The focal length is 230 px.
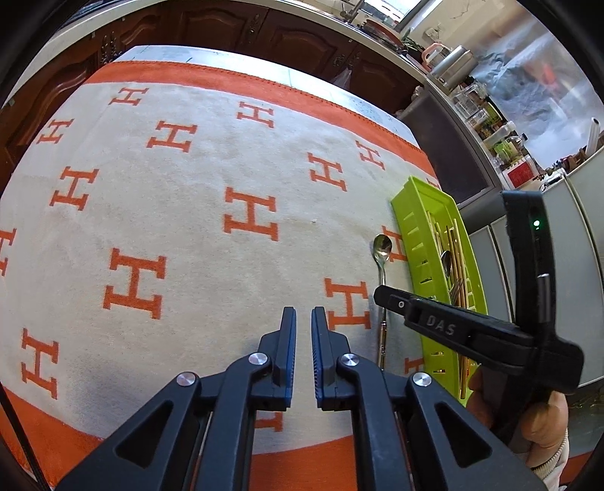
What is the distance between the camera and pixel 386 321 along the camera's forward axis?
213 mm

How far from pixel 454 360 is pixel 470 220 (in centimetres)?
66.4

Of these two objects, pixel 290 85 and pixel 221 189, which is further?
pixel 290 85

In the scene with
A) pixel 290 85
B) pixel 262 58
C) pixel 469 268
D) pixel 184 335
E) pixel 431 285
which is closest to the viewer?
pixel 184 335

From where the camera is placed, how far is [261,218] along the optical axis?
0.641 feet

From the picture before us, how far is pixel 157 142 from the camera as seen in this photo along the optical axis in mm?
176

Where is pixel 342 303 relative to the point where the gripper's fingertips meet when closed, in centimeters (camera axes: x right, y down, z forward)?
(3.7, 0.6, 6.9)

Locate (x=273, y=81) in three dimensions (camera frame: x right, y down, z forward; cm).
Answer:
(-4.5, -29.2, 30.4)

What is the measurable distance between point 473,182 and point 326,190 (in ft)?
2.194

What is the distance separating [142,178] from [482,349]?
0.263 meters

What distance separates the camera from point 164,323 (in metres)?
0.133

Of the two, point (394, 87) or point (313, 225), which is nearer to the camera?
point (313, 225)

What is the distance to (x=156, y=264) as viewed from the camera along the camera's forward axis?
14.4cm

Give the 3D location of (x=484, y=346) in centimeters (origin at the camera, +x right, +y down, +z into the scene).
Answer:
(8.9, 4.3, 8.0)

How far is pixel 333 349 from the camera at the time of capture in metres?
0.087

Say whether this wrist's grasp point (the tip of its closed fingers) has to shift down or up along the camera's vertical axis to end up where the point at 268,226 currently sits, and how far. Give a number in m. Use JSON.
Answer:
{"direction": "up", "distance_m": 0.060}

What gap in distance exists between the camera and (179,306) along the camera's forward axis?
0.142 m

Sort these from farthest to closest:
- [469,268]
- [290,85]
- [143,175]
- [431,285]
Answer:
[290,85] → [469,268] → [431,285] → [143,175]

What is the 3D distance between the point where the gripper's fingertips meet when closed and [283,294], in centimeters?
5.1

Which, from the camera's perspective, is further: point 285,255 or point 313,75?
point 313,75

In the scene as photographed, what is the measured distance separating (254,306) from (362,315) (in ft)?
0.326

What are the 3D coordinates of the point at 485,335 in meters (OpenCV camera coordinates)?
(0.090, 0.039, 0.082)

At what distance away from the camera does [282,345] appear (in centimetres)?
8.8

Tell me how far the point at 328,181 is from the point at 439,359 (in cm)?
23.0

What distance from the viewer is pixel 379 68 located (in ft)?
2.300

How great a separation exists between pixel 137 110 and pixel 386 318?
1.168ft

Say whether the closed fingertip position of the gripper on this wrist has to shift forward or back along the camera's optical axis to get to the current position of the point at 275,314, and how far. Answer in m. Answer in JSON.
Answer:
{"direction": "forward", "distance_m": 0.040}
